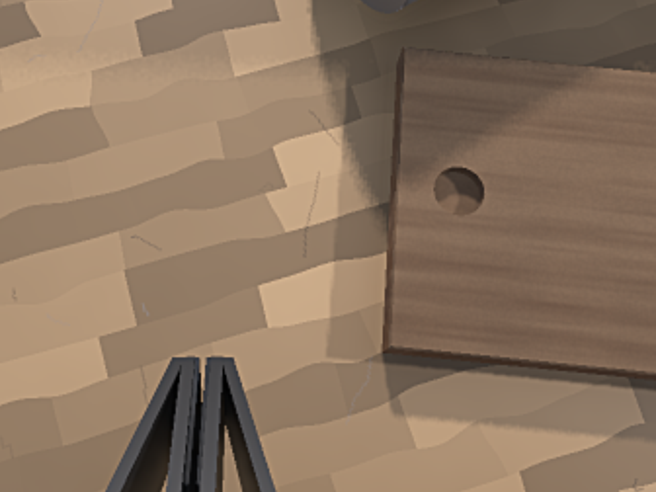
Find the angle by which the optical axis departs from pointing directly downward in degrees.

15

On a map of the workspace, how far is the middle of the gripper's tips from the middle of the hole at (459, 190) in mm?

71

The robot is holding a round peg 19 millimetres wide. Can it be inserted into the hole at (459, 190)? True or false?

false

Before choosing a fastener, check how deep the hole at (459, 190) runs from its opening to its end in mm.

4

